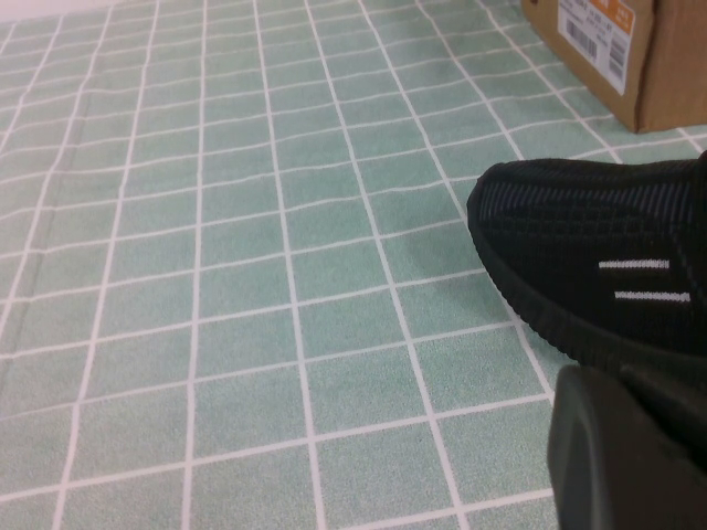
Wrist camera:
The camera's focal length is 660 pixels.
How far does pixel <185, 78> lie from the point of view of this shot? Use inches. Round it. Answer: 20 in
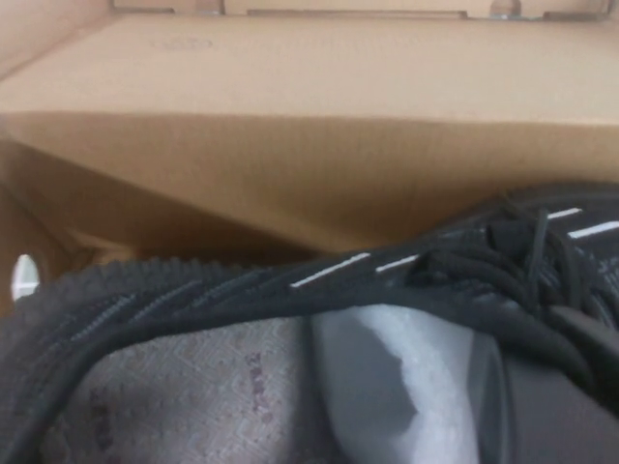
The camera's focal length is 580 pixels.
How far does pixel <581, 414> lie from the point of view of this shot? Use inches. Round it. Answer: 3 in
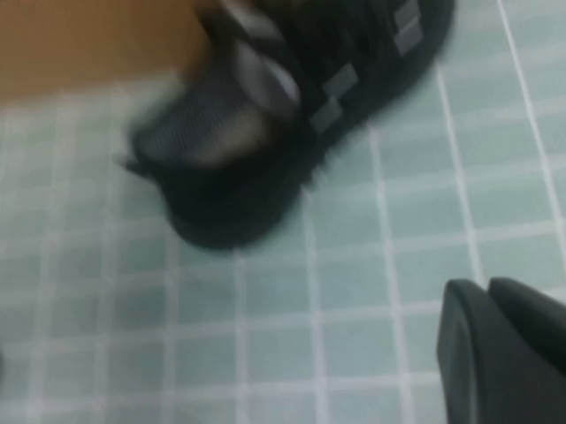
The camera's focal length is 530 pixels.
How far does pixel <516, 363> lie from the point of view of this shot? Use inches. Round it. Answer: 3 in
